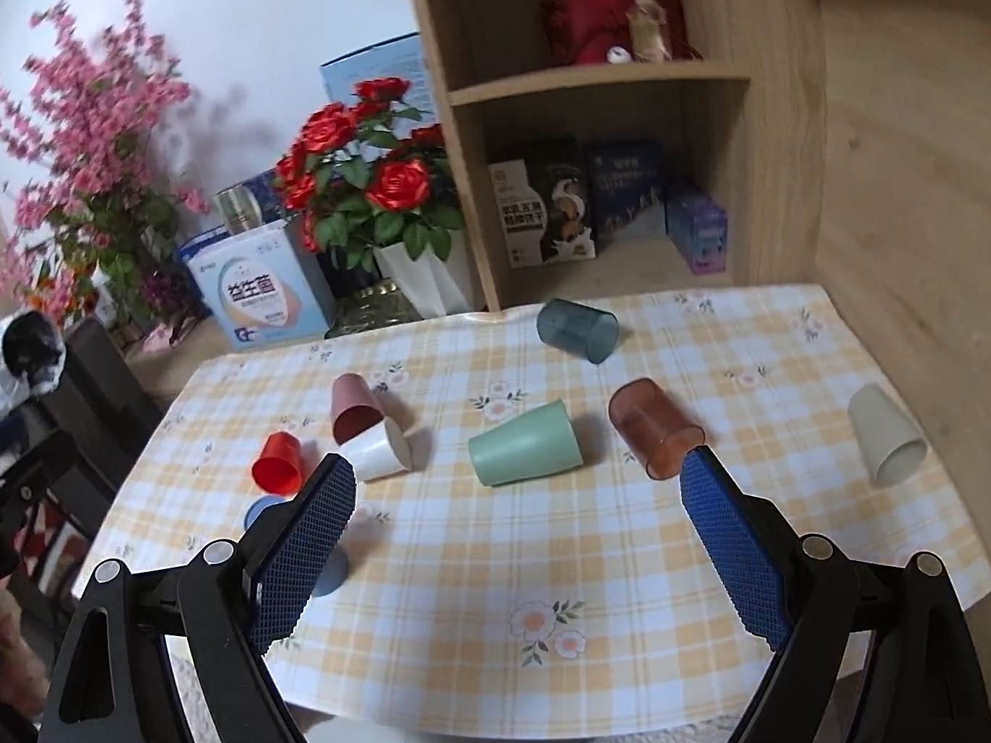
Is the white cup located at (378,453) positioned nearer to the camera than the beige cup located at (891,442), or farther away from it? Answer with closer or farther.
Farther
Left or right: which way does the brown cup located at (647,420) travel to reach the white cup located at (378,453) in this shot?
Left
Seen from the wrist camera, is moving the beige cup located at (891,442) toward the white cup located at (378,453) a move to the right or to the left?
Left
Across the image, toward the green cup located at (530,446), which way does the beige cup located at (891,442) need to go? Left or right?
Left
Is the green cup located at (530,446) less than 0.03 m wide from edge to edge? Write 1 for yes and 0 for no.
0
